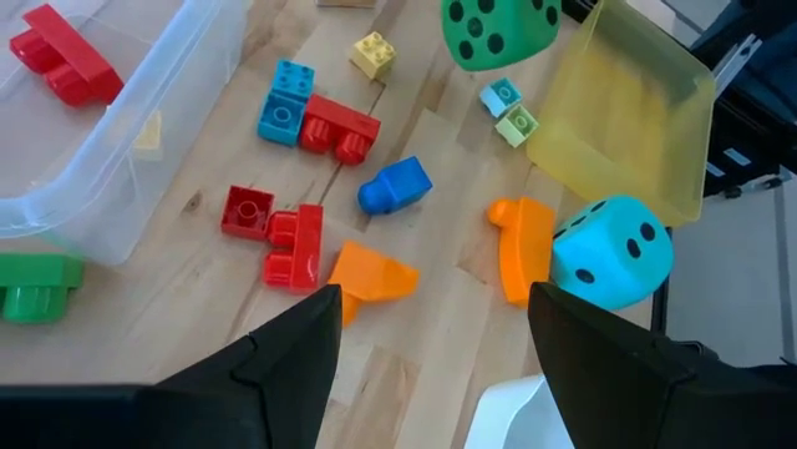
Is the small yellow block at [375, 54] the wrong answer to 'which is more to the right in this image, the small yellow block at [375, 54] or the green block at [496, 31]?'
Yes.
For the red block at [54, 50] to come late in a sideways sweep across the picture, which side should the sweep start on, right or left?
Right.
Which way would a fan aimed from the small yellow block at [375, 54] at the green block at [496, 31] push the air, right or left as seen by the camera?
Right.
